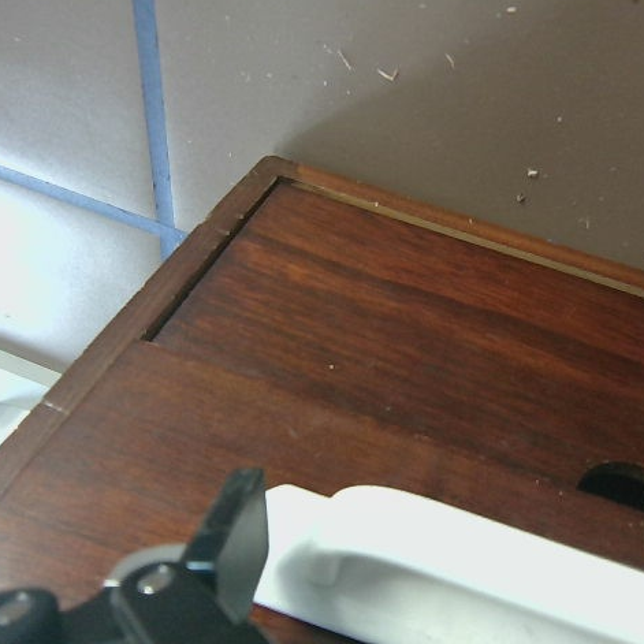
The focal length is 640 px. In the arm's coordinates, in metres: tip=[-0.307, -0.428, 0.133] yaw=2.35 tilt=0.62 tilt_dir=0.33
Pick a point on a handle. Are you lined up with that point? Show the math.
Handle: at (469, 548)
Going straight down, the gripper lands at: (544, 183)
Gap right in the picture ≈ 0.006 m (measured in the arm's xy plane; from this camera angle, the point appears left of the landing spot)
Gap up in the picture ≈ -0.022 m
Picture right, in the arm's axes = (cos(yaw), sin(yaw)) = (cos(2.35), sin(2.35)) = (-0.703, 0.711)
Picture up, in the arm's axes = (-sin(yaw), cos(yaw)) = (-0.711, -0.703)
Move = gap right × picture right + gap up × picture up = 0.006 × (-0.703, 0.711) + (-0.022) × (-0.711, -0.703) = (0.011, 0.020) m
New position = tip + move = (-0.307, -0.428) + (0.011, 0.020) = (-0.296, -0.408) m
Distance to move = √(0.011² + 0.020²) = 0.023 m
Lined up (within 0.02 m)? 0.023 ≥ 0.02, so no
